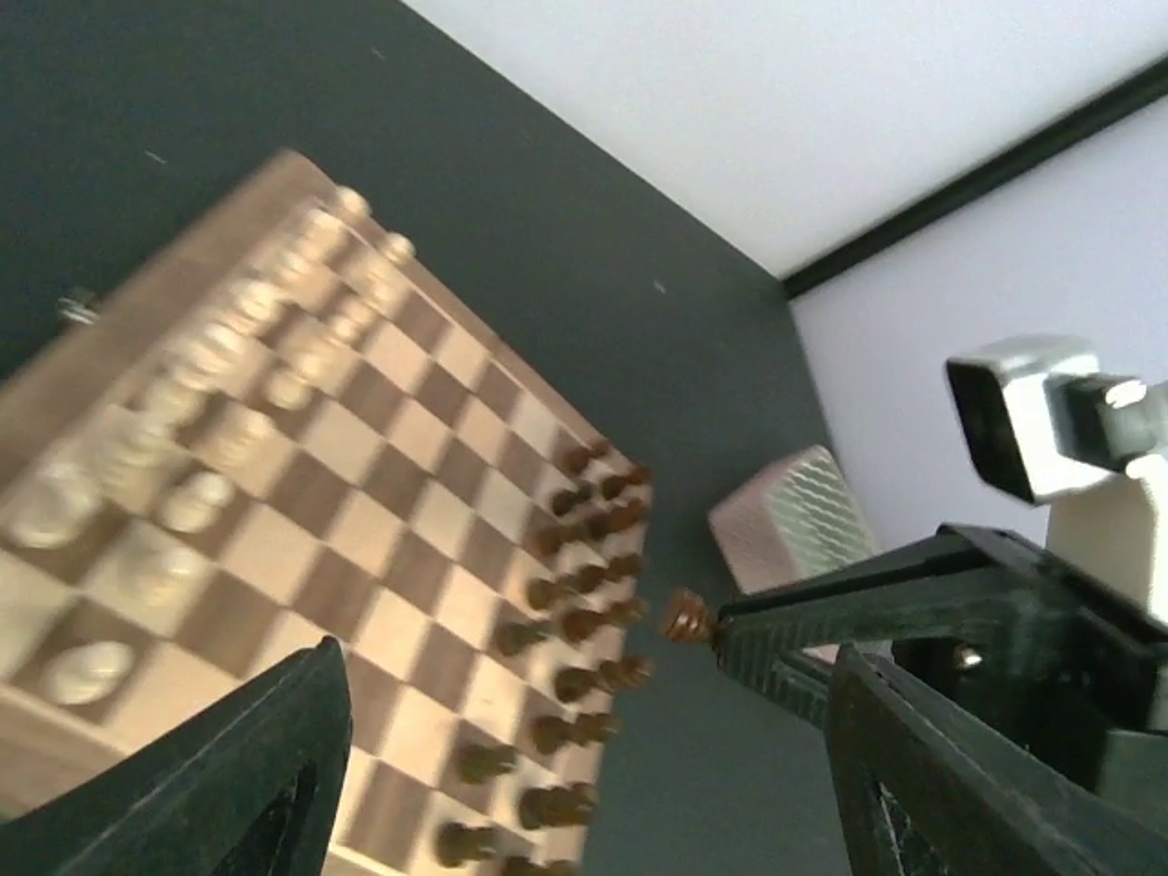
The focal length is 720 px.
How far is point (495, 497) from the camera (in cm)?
36.7
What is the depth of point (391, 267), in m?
0.361
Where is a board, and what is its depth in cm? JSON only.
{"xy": [378, 528], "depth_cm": 30.8}
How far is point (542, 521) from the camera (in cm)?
38.7
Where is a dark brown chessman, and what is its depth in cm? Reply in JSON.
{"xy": [460, 844], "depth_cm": 26.8}
